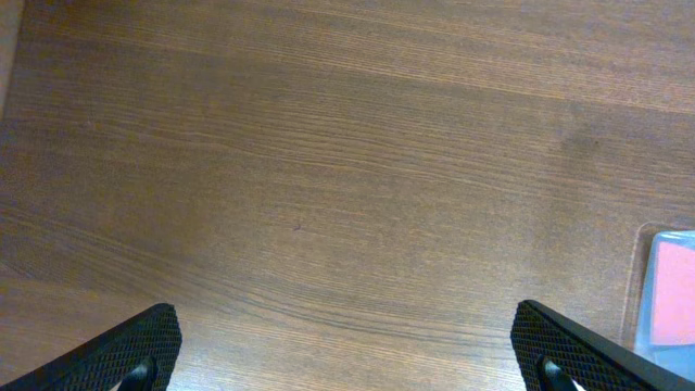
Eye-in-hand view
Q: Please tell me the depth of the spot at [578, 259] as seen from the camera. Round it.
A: 0.35 m
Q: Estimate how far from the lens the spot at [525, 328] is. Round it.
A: 0.09 m
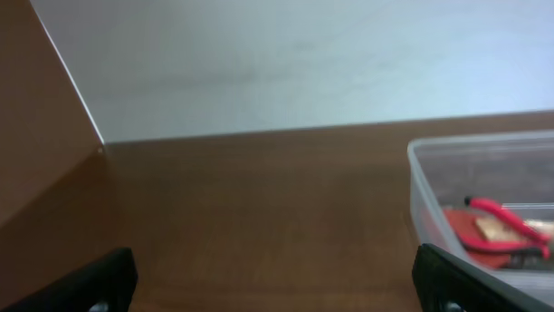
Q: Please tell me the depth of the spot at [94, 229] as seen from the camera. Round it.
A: 0.45 m
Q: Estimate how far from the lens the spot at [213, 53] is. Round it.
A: 0.58 m
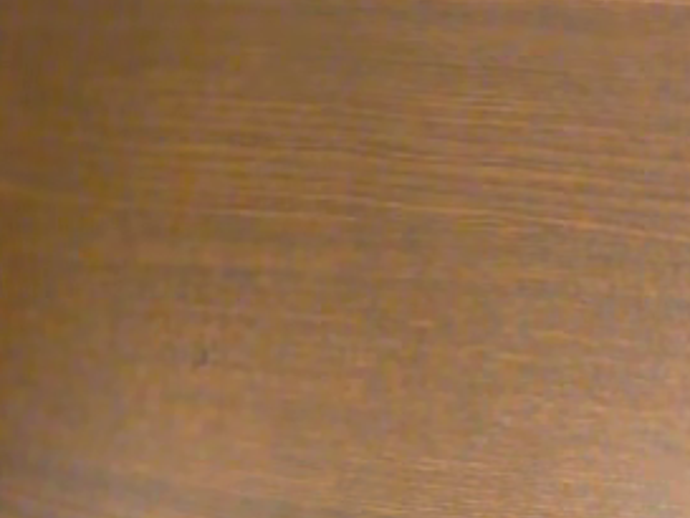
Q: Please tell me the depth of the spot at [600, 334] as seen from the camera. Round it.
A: 0.36 m
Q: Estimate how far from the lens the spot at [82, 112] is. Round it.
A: 0.39 m
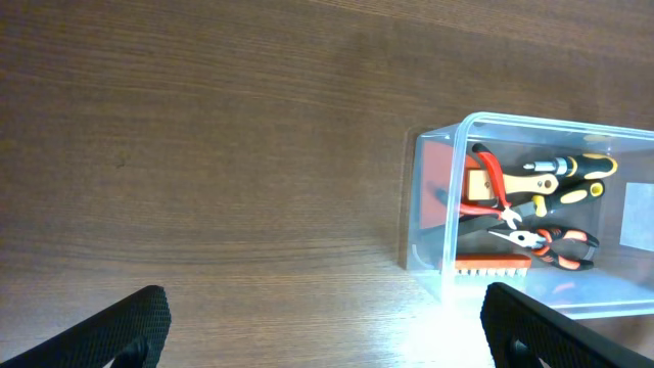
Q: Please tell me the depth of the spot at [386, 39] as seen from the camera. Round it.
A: 0.36 m
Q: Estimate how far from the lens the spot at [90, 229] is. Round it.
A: 0.30 m
